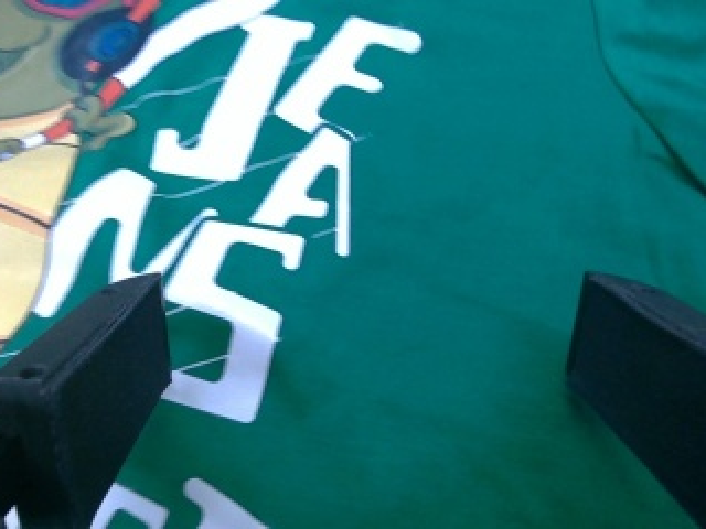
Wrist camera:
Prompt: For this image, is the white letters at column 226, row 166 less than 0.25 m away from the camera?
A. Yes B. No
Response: A

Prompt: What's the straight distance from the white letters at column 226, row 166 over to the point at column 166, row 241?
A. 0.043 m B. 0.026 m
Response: B

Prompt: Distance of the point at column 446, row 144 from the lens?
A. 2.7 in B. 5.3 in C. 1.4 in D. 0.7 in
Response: B

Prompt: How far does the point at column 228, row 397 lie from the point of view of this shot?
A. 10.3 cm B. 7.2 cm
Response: A

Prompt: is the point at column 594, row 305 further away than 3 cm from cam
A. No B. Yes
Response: B

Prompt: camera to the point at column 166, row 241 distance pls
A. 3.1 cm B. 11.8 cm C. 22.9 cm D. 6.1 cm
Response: B

